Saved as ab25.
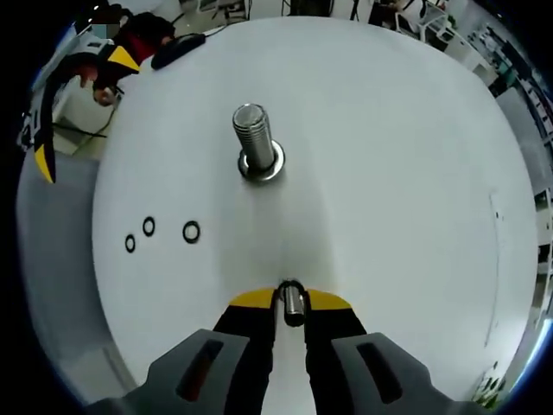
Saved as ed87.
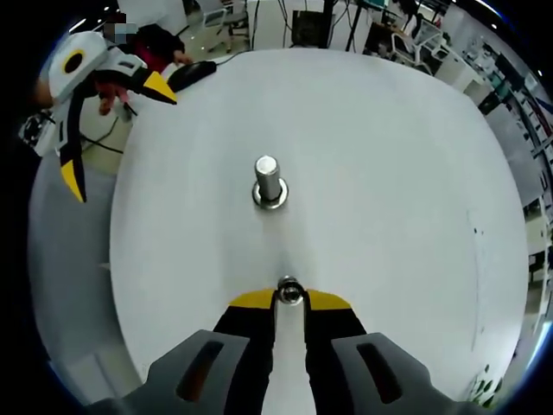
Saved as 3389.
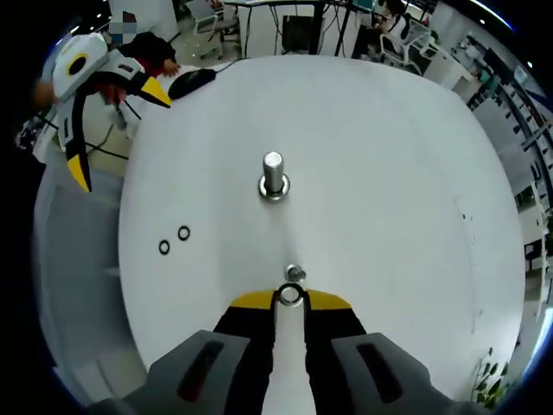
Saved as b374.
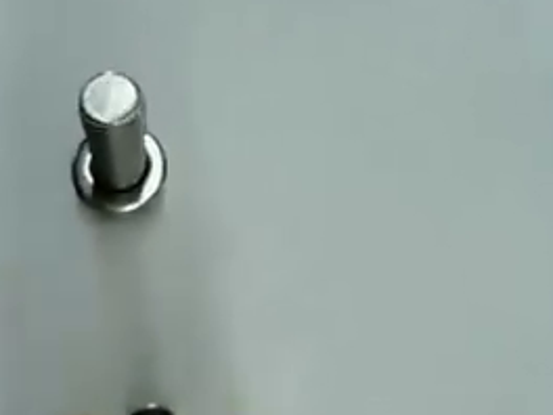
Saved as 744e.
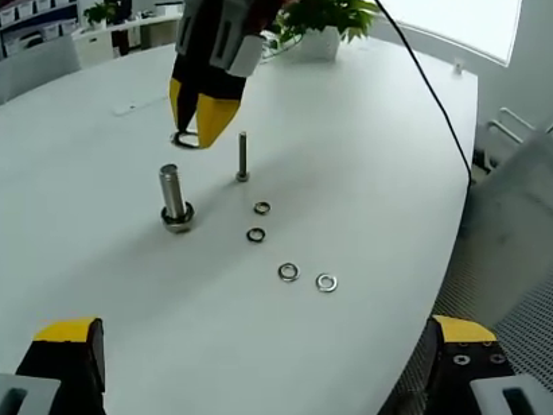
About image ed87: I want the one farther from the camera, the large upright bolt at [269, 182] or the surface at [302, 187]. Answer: The surface at [302, 187]
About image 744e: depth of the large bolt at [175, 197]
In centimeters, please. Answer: Approx. 25.3 centimeters
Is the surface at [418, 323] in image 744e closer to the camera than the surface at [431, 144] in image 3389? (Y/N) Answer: Y
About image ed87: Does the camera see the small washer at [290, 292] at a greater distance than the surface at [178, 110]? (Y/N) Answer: N
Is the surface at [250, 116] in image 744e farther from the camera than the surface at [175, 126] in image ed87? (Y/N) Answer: Y
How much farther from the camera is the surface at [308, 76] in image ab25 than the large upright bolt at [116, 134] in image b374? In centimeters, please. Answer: 5.3 centimeters
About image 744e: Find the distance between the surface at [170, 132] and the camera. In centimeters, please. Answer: Approx. 42.7 centimeters
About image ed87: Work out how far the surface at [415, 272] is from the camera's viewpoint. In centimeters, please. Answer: Approx. 17.2 centimeters
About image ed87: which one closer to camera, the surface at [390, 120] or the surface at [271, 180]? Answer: The surface at [271, 180]
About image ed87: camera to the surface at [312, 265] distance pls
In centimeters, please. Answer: Approx. 17.7 centimeters
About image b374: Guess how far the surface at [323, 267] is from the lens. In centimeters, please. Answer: Approx. 18.9 centimeters
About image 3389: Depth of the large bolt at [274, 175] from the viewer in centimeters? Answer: Approx. 17.0 centimeters
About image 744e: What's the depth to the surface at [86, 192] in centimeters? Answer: Approx. 30.5 centimeters
